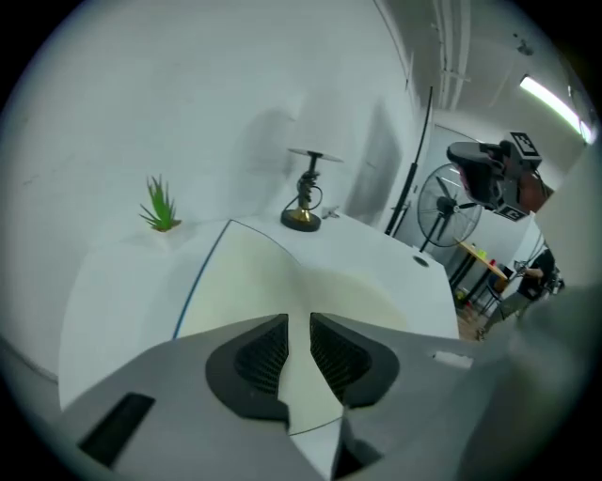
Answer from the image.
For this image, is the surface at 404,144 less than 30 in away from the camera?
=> no
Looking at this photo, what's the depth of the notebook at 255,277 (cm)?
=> approx. 22.4 cm
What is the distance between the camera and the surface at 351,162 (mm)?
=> approx. 717 mm
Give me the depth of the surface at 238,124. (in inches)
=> approx. 10.6 in
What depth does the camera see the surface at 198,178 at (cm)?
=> approx. 26.8 cm
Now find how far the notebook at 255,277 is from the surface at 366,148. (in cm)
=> approx. 98.5 cm
